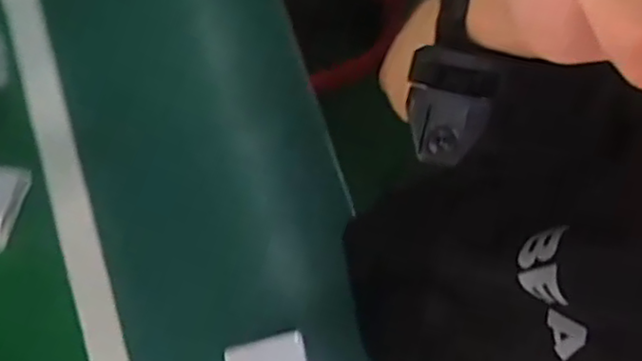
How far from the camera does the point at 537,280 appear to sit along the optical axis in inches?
13.54

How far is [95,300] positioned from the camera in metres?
0.743

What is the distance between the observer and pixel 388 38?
1.264m

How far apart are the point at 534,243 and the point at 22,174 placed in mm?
592

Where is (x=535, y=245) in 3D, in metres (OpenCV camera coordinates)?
(0.116, 0.035, 0.356)

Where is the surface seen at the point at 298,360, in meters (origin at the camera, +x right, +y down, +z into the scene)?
(-0.020, 0.158, 0.581)

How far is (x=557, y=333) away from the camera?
1.131 ft

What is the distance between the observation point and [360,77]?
1.361 metres

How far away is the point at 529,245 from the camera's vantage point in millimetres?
360

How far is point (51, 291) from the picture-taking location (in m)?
0.757

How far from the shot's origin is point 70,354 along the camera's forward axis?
0.746m

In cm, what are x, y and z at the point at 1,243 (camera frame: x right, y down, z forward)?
(-36.2, 7.1, 74.2)

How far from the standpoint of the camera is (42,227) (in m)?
0.768
